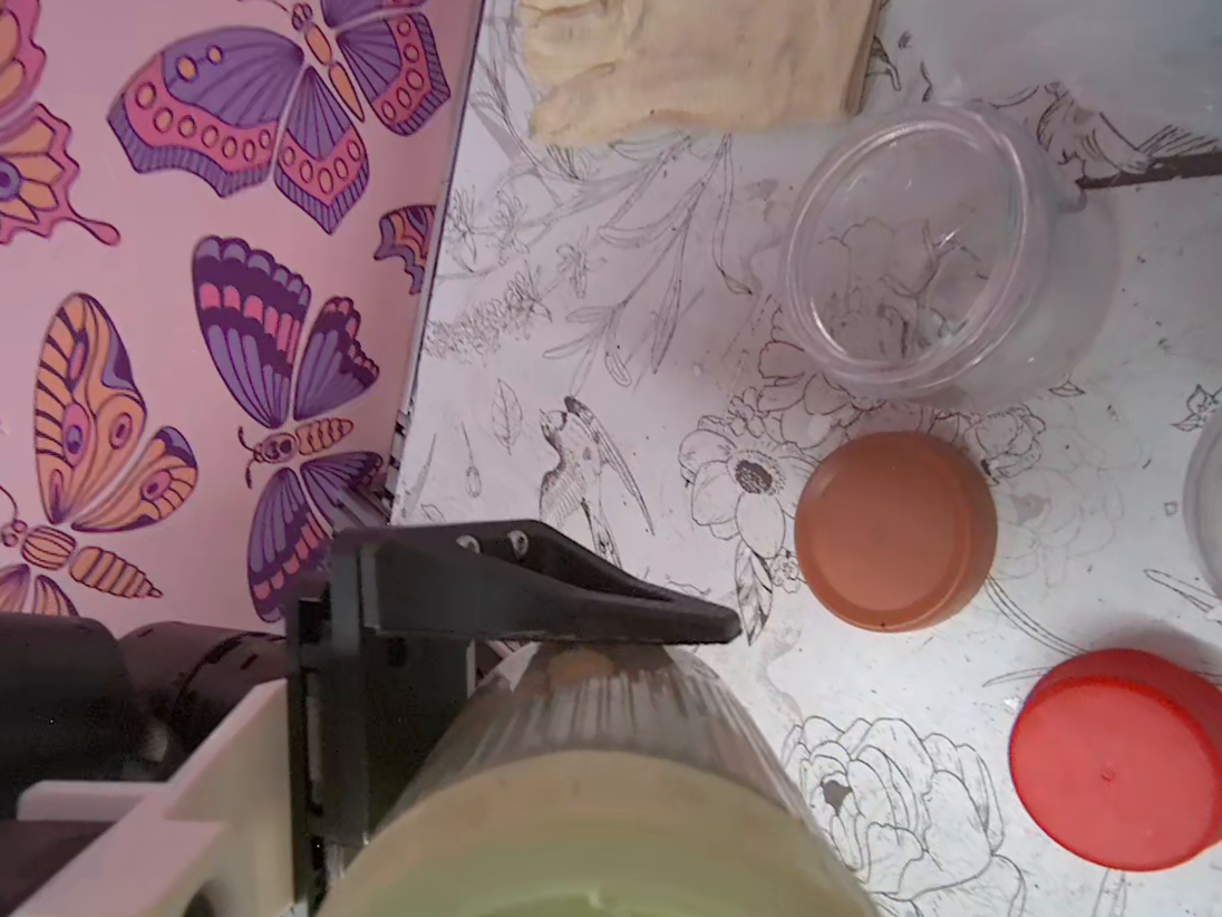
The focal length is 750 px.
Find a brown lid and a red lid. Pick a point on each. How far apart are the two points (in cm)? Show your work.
Brown lid: pixel (894, 520), depth: about 32.3 cm
Red lid: pixel (1132, 753), depth: about 25.9 cm
Offset in the image plane: about 9.6 cm
Depth offset = 32.3 - 25.9 = 6.4 cm
Distance = sqrt(offset in the image plane^2 + depth offset^2) = sqrt(9.6^2 + 6.4^2) = 11.5 cm
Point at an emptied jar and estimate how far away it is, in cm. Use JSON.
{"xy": [947, 269], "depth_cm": 22.6}
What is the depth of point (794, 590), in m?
0.381
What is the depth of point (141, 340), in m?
0.552
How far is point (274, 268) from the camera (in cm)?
58.9
